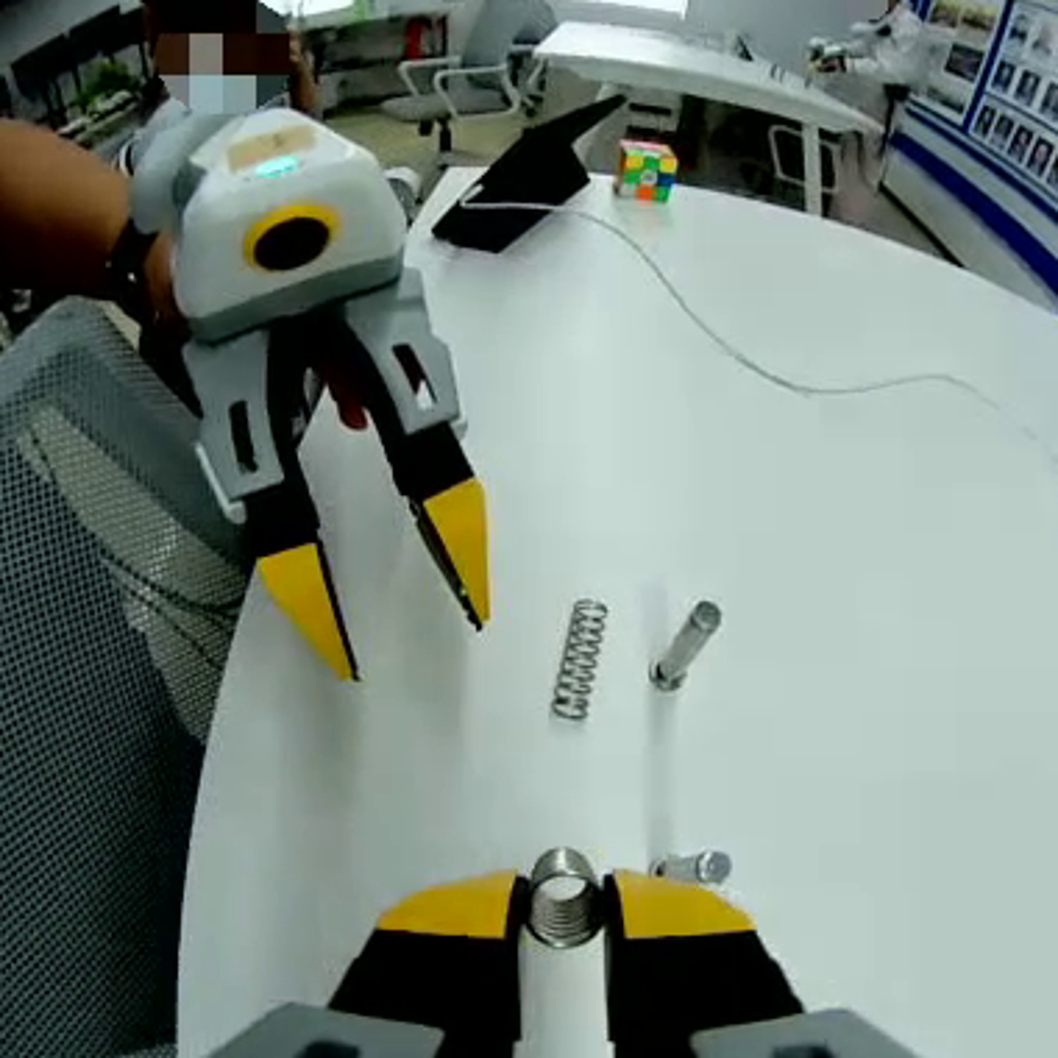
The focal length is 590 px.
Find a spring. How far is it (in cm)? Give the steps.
Position in the image: (586, 636)
Opposite edges: (567, 716), (592, 599)
Size in the image = sqrt((592 - 567)^2 + (716 - 599)^2) = 120 px
True size ≈ 5.4 cm
Depth = focal length * true size / size in the image = 590 * 5.4 / 120 = 26.6 cm
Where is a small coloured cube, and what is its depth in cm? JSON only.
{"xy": [647, 162], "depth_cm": 48.9}
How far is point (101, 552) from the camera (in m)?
0.200
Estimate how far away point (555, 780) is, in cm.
23.2
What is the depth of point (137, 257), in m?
0.169
